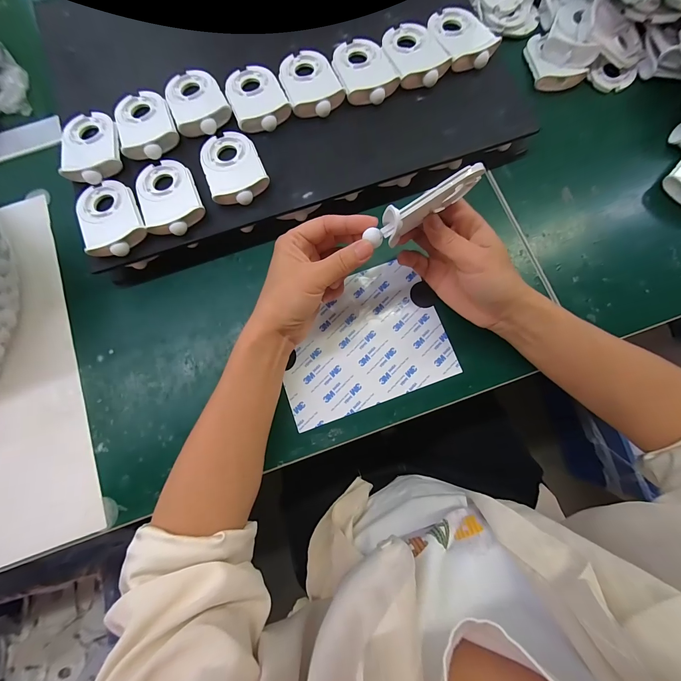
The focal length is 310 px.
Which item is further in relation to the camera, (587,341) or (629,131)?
(629,131)

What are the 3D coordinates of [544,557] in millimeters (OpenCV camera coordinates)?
(131, 139, 201)

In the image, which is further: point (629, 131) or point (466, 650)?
point (629, 131)

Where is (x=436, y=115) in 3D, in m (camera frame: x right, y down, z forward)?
(0.106, -0.249, 0.346)

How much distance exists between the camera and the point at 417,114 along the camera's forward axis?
0.345 m

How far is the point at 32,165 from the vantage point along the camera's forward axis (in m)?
0.431

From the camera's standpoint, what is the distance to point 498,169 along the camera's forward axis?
1.208 feet

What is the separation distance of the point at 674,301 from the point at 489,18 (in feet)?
1.322

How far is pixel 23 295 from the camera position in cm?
34.1

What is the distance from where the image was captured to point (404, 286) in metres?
0.335

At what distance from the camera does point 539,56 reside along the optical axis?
15.17 inches

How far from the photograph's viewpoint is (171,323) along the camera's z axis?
33.4cm

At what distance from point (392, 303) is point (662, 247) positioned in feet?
0.999

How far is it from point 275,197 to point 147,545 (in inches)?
12.74

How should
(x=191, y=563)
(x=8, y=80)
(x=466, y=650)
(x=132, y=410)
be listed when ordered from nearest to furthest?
(x=466, y=650)
(x=191, y=563)
(x=132, y=410)
(x=8, y=80)

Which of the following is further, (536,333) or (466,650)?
(536,333)

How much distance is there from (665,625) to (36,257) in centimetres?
56.1

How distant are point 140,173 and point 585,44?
523mm

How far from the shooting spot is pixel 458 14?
360mm

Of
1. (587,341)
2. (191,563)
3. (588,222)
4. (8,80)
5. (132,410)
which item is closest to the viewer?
(191,563)

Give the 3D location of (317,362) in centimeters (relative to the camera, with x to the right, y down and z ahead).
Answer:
(-2.4, 2.2, 32.2)

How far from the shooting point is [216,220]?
12.63 inches

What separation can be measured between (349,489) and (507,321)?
1.070 feet
